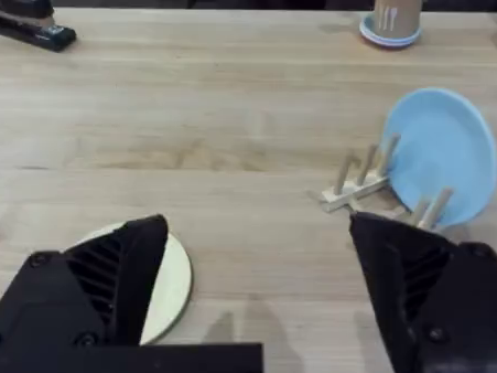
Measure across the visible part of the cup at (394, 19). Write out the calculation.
True size ~ 5.8 cm
Edge pixels: (373, 19), (419, 19)
Size in pixels = 419 - 373 = 46 px
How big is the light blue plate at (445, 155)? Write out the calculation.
True size ~ 10.8 cm
Edge pixels: (430, 88), (452, 224)
Size in pixels = sqrt((452 - 430)**2 + (224 - 88)**2) = 138 px
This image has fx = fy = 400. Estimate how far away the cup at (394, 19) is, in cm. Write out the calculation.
Depth = focal length * true size / size in pixels = 400 * 5.8 / 46 = 50.4 cm
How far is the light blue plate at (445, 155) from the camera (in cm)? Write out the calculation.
Depth = focal length * true size / size in pixels = 400 * 10.8 / 138 = 31.3 cm
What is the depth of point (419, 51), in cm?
53.8
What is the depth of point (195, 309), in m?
0.326
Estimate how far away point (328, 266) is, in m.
0.349
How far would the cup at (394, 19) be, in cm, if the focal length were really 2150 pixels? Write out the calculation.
Depth = focal length * true size / size in pixels = 2150 * 5.8 / 46 = 271.1 cm
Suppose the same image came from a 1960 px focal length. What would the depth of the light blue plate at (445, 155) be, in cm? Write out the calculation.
Depth = focal length * true size / size in pixels = 1960 * 10.8 / 138 = 153.4 cm
